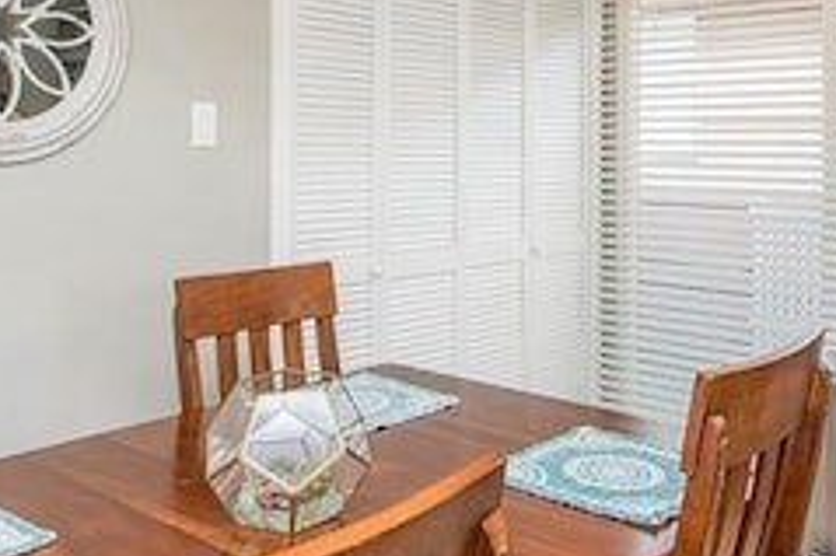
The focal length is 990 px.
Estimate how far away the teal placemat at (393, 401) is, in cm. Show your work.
Opposite edges: (363, 423), (455, 395)
Actual size ≈ 20.4 cm
Size in pixels = √((455 − 363)² + (423 − 395)²) = 96 px
Depth = focal length × actual size / size in pixels = 990 × 20.4 / 96 = 210.4 cm
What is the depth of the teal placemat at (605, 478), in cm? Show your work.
Opposite edges: (510, 455), (681, 501)
Actual size ≈ 29.3 cm
Size in pixels = √((681 − 510)² + (501 − 455)²) = 177 px
Depth = focal length × actual size / size in pixels = 990 × 29.3 / 177 = 163.9 cm
